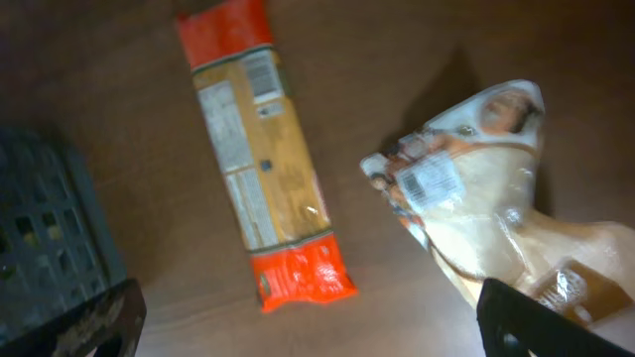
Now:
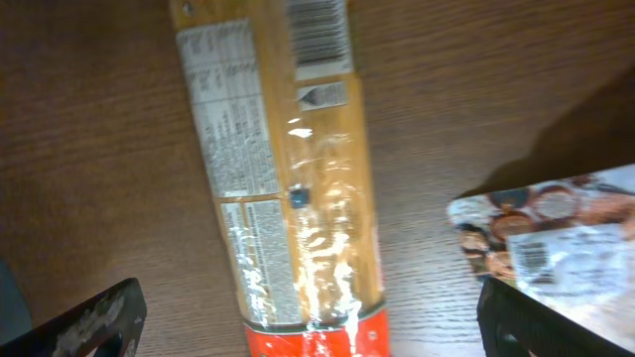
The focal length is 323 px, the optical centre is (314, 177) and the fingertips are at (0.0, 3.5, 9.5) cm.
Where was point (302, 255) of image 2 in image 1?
[272, 199]
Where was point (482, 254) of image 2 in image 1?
[385, 189]
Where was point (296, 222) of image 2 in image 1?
[266, 179]
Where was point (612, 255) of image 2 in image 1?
[448, 169]
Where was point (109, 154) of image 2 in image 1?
[169, 165]
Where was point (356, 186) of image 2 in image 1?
[296, 156]
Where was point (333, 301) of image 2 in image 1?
[296, 227]
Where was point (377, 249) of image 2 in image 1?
[318, 193]
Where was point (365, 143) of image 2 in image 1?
[299, 132]
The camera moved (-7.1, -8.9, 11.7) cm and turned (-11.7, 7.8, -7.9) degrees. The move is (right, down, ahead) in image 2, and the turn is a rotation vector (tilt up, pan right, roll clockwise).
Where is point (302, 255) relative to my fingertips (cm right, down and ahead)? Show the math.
Same point in image 1: (272, 199)
Lens distortion: small
Corrected for the turn = (272, 199) rotated by (11.7, -7.8, 7.9) degrees = (227, 123)
Disparity in y = 123 - 255 = -132 px
Pixels from centre = 123 - 177 = -54 px
Depth = (focal length * move down - pixels from centre * move ahead) / disparity = (323 * (-8.9) - (-54) * 11.7) / (-132) = (-2874.7 - (-631.8)) / (-132) = -2242.9 / (-132) = 17.0 cm
Right of the camera = (x - centre x) * depth / focal length = (302 - 314) * 17.0 / 323 = -0.6 cm
Down from the camera = (y - centre y) * depth / focal length = (255 - 177) * 17.0 / 323 = 4.1 cm
From the fingertips = (right, down, depth) - fingertips = (-0.6, 4.1, 17.0) - (0.0, 3.5, 9.5) = (-0.6, 0.6, 7.5) cm
Between the fingers? no
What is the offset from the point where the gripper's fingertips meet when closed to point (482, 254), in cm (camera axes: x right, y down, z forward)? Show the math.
Same point in image 1: (385, 189)
Lens distortion: small
Corrected for the turn = (385, 189) rotated by (11.7, -7.8, 7.9) degrees = (343, 130)
Disparity in x = 343 - 482 = -139 px
Pixels from centre = 343 - 314 = 29 px
Depth = (focal length * move right - pixels from centre * move ahead) / disparity = (323 * (-7.1) - 29 * 11.7) / (-139) = (-2293.3 - 339.3) / (-139) = -2632.6 / (-139) = 18.9 cm
Right of the camera = (x - centre x) * depth / focal length = (482 - 314) * 18.9 / 323 = 9.8 cm
Down from the camera = (y - centre y) * depth / focal length = (254 - 177) * 18.9 / 323 = 4.5 cm
From the fingertips = (right, down, depth) - fingertips = (9.8, 4.5, 18.9) - (0.0, 3.5, 9.5) = (9.8, 1.0, 9.4) cm
Between the fingers? no
